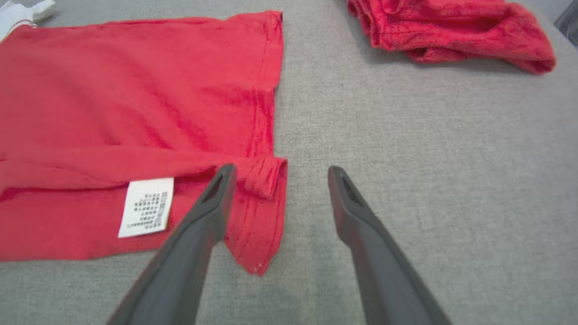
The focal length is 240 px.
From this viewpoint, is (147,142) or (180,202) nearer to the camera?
(180,202)

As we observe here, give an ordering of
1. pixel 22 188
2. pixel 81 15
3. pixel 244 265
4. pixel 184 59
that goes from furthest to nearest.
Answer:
pixel 81 15 → pixel 184 59 → pixel 22 188 → pixel 244 265

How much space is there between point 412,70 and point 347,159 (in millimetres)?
102

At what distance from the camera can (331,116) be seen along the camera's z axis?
0.569 feet

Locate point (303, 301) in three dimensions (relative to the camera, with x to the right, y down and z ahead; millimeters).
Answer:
(8, 74, 126)

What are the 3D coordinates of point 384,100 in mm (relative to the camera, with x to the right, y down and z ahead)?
(72, -47, 179)

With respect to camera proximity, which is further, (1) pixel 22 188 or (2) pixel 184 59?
(2) pixel 184 59

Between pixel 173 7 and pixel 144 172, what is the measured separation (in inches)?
8.58

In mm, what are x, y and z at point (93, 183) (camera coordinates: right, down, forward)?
(-127, 14, 149)

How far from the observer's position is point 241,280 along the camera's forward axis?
13.2 centimetres

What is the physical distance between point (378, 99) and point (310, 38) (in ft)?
0.295

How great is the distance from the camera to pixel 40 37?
23.2cm

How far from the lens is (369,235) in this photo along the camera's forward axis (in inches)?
2.94

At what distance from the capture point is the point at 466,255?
0.132 m

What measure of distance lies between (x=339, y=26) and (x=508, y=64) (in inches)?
5.89

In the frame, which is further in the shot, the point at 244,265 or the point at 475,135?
the point at 475,135

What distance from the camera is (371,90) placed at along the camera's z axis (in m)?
0.184

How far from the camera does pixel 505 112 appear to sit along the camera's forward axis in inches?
6.84

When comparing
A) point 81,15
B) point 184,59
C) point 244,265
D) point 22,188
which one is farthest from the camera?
point 81,15

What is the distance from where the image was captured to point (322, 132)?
167mm

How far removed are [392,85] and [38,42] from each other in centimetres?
35.3

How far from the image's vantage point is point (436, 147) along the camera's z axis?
161 mm

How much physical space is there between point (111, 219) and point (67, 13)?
1.017 ft
